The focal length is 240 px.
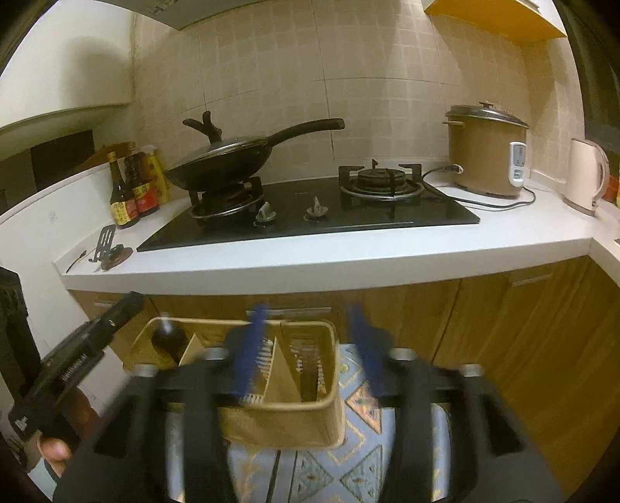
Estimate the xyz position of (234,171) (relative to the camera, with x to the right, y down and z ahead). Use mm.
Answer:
(-169, -185, 507)

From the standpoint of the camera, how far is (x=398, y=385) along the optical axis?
6.5 centimetres

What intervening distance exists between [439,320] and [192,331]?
410mm

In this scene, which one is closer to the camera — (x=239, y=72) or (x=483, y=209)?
(x=483, y=209)

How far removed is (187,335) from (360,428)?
0.208 m

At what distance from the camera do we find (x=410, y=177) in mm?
570

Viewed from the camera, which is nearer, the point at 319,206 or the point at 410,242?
the point at 410,242

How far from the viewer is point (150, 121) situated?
0.733 m

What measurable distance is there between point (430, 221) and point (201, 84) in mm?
901

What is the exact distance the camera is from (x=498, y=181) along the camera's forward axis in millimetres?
457

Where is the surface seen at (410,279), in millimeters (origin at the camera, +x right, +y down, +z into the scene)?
(148, 40, 325)

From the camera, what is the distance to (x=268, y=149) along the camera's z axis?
1.711 ft

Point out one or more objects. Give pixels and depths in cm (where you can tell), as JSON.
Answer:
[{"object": "black ladle", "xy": [169, 341], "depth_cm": 18.9}, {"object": "tan divided utensil basket", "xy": [283, 426], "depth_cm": 14.4}, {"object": "white counter", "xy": [349, 255], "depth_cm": 32.4}, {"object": "wok", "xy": [221, 166], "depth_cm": 47.4}, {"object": "kettle", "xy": [585, 178]}, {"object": "small stand", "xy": [106, 248], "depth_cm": 38.1}]

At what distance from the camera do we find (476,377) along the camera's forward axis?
0.061 meters

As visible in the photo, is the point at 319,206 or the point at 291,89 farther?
the point at 291,89

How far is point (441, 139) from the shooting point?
2.392 feet

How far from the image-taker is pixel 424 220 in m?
0.385

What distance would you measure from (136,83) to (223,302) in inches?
41.52
